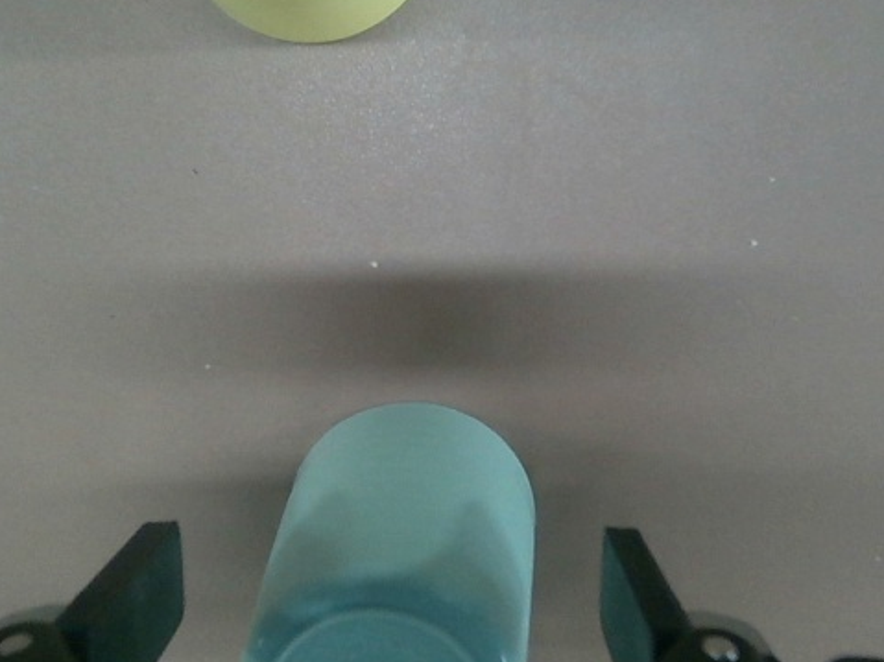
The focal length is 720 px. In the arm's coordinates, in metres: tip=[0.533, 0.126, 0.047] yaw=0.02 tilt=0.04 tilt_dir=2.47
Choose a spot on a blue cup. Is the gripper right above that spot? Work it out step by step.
Blue cup: at (394, 609)
Where the gripper would land: (398, 544)
Gap right in the image ≈ 0.002 m
Gap up in the image ≈ 0.005 m (measured in the arm's xy plane; from this camera angle, the point appears below the landing spot)
Image right, in the arm's axes = (cos(yaw), sin(yaw)) = (cos(0.02), sin(0.02)) = (1.000, 0.020)
Image up, in the arm's axes = (-sin(yaw), cos(yaw)) = (-0.020, 1.000)
Move = gap right × image right + gap up × image up = 0.002 × (1.000, 0.020) + 0.005 × (-0.020, 1.000) = (0.002, 0.005) m
Target = tip + move = (0.533, 0.126) + (0.002, 0.005) = (0.535, 0.131) m
Length of the move = √(0.002² + 0.005²) = 0.005 m
Lined up (within 0.02 m)? 0.005 < 0.02, so yes
